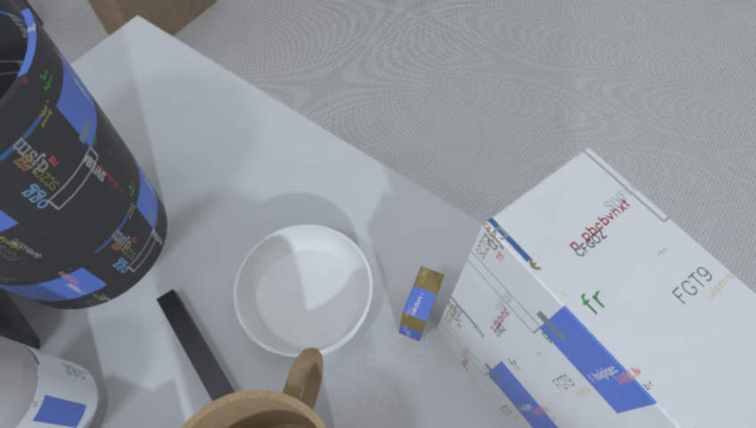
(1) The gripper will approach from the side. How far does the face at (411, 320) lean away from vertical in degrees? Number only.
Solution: 0
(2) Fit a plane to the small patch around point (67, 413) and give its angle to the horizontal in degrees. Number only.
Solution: 90
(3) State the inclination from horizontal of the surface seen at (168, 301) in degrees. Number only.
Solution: 0
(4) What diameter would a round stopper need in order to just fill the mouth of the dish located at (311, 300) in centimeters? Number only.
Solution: 9.6
